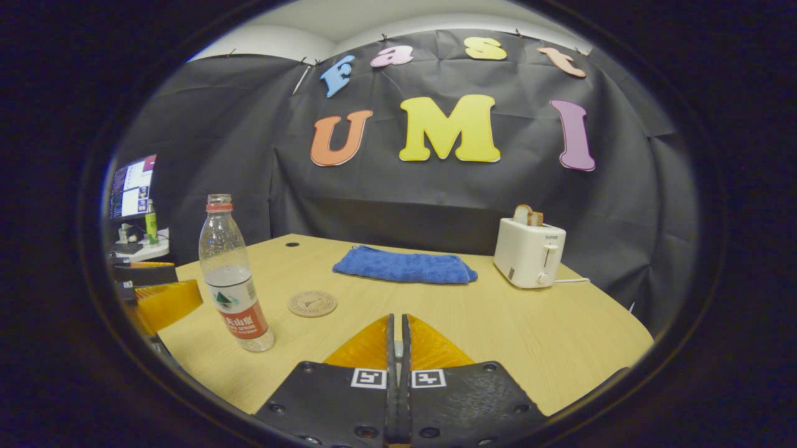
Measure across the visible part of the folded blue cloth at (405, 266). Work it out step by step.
True span ≈ 35.0 cm
Edge pixels: (341, 259), (478, 274)
Span in pixels = √((478 - 341)² + (274 - 259)²) = 138 px
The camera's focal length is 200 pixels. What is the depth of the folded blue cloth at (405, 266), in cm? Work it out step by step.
Distance = focal length · true span / span in pixels = 200 · 35.0 / 138 = 50.7 cm
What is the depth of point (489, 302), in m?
0.343
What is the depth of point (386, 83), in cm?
67.1
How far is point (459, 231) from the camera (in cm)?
64.7
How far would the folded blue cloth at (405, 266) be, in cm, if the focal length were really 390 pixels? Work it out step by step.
Distance = focal length · true span / span in pixels = 390 · 35.0 / 138 = 98.9 cm
